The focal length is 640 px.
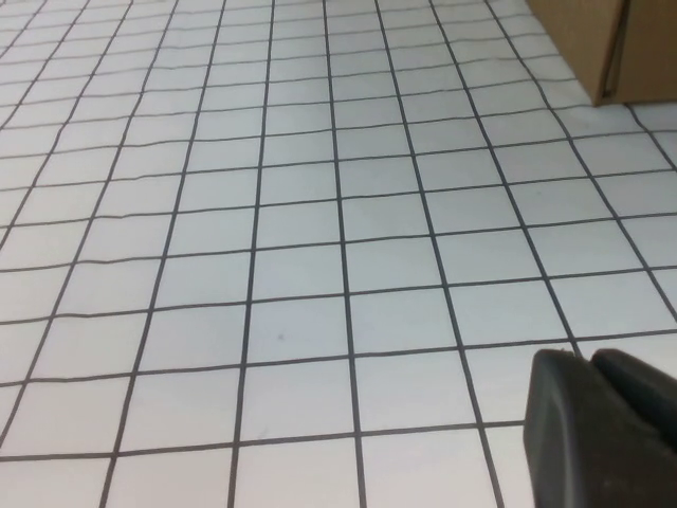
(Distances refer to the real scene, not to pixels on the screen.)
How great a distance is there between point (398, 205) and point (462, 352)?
0.377ft

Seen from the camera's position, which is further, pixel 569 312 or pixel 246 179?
pixel 246 179

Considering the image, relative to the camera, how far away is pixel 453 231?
0.349 m

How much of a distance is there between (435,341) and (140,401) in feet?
0.434

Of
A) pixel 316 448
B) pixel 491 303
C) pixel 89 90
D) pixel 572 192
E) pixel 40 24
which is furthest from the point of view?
pixel 40 24

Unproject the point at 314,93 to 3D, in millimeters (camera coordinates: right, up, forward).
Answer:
(-20, 127, 489)

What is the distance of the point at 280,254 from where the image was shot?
1.139ft

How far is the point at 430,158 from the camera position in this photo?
0.406m

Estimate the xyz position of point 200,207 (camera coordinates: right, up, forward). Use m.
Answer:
(-0.084, 0.032, 0.388)

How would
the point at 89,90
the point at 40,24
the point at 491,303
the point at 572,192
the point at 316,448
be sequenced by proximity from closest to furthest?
the point at 316,448, the point at 491,303, the point at 572,192, the point at 89,90, the point at 40,24

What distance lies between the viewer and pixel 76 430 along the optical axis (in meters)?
0.273

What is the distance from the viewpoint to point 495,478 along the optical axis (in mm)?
238

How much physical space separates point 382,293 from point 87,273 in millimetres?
161

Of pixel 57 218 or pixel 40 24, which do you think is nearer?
pixel 57 218

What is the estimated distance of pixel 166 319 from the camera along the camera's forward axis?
0.318 meters

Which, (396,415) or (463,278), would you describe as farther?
(463,278)

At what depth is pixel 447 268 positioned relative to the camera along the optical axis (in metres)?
0.327

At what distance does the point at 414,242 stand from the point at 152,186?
176 mm

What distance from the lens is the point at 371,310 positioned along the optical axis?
1.014 feet

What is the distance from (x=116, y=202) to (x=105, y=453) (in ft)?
0.604

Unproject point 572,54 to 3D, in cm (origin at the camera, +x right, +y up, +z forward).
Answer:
(16.9, 15.0, 47.4)

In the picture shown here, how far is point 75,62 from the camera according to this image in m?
0.576

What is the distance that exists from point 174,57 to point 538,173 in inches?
13.54
